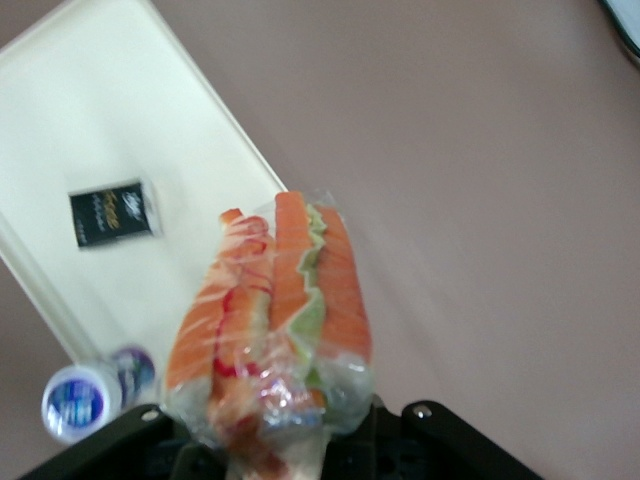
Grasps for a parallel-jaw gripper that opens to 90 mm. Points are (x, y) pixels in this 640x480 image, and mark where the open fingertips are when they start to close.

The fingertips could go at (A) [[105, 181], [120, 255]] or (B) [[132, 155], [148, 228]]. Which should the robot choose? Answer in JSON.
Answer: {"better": "A", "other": "finger_hits_object"}

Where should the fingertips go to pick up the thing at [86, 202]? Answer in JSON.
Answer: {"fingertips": [[115, 179], [130, 253]]}

